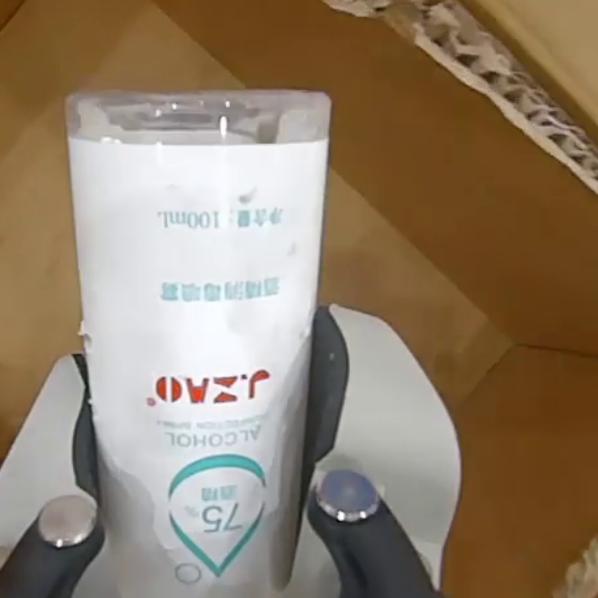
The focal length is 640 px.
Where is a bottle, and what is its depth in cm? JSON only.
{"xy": [196, 195], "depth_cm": 7.8}
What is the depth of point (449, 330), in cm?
31.6
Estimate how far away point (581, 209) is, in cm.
17.4
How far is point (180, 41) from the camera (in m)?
0.297
